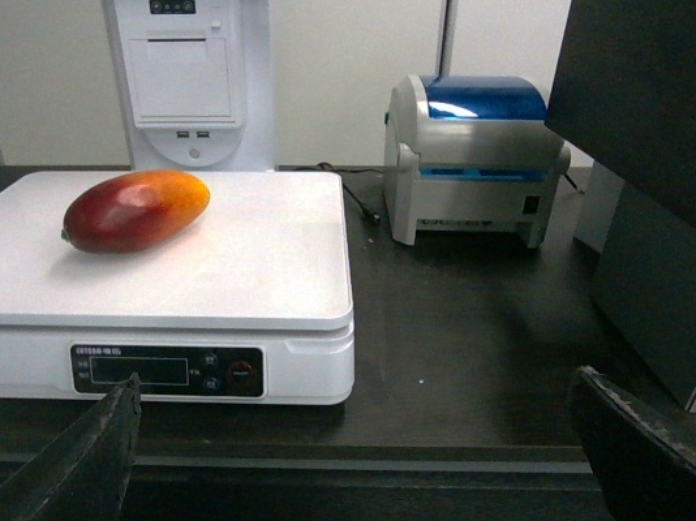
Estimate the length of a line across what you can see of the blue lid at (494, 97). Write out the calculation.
True size ≈ 11.7 cm
Endpoints: (427, 97), (541, 98)
Size in the image = √((541 - 427)² + (98 - 97)²) = 114 px
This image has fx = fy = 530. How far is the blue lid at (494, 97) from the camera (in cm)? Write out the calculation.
Depth = focal length × true size / size in the image = 530 × 11.7 / 114 = 54.4 cm
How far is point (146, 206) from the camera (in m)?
0.389
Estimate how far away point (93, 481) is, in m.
0.080
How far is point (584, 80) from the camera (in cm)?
40.4
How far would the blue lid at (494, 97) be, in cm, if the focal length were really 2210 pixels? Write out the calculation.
Depth = focal length × true size / size in the image = 2210 × 11.7 / 114 = 226.8 cm
